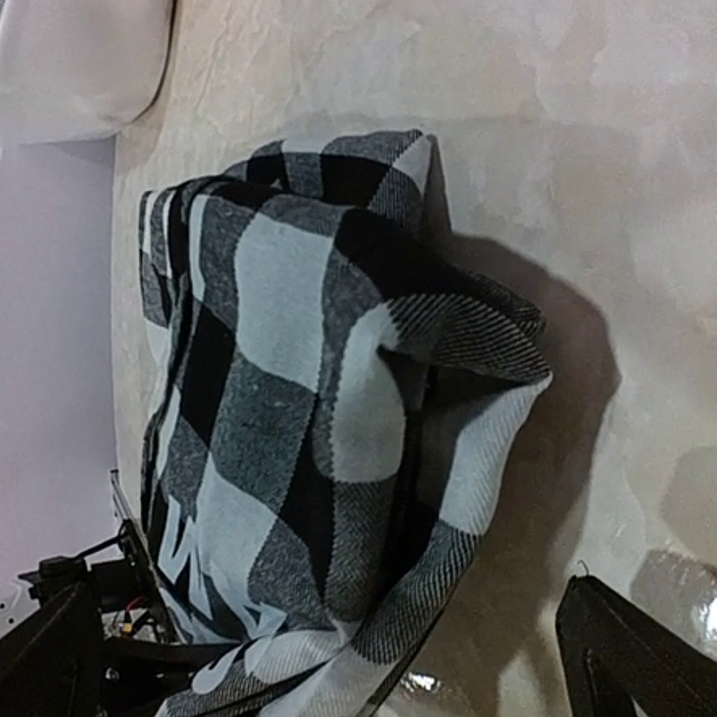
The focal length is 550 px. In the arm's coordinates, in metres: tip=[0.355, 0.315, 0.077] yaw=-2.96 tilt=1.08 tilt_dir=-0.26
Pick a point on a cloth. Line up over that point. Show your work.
Cloth: pixel (313, 549)
Where the gripper would land: (418, 592)
Error right in the picture ≈ -0.026 m
Error up in the picture ≈ 0.004 m
Picture right, in the arm's axes = (cos(yaw), sin(yaw)) = (cos(-2.96), sin(-2.96)) = (-0.984, -0.181)
Picture up, in the arm's axes = (-sin(yaw), cos(yaw)) = (0.181, -0.984)
Move = error right * picture right + error up * picture up = -0.026 * (-0.984, -0.181) + 0.004 * (0.181, -0.984) = (0.026, 0.001) m
Target = tip + move = (0.355, 0.315) + (0.026, 0.001) = (0.381, 0.316) m
Length of the move = sqrt(0.026^2 + 0.001^2) = 0.026 m
Lined up before the move (within 0.02 m)? 0.026 >= 0.02, so no
